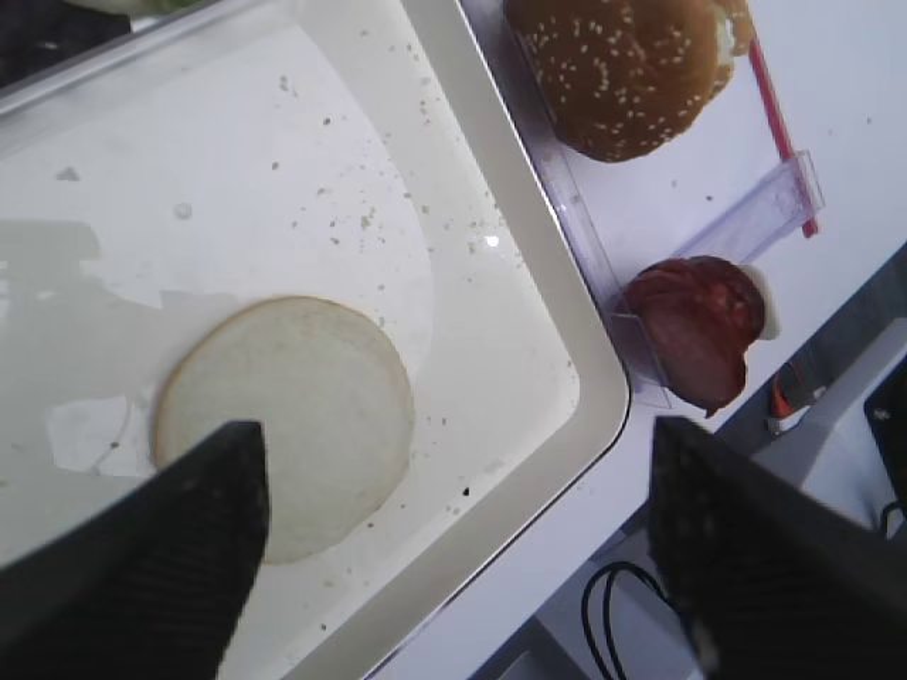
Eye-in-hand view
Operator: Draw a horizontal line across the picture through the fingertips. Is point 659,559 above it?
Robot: no
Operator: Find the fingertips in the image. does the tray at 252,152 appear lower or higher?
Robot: higher
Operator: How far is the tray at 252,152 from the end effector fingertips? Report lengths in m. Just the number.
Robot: 0.171
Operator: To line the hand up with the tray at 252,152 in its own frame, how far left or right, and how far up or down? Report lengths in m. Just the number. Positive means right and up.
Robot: (-0.072, 0.031)
